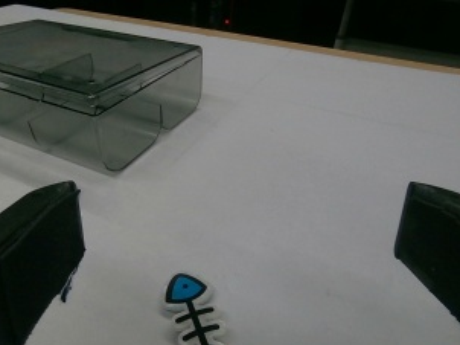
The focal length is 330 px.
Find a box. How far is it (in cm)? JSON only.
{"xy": [78, 90], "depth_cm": 17.7}
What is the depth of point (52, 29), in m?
0.32
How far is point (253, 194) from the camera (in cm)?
19.6
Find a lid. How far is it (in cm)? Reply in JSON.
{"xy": [127, 58], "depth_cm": 29.3}
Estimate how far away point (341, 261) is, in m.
0.16
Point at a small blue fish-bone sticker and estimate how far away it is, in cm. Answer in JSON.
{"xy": [186, 287], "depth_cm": 14.1}
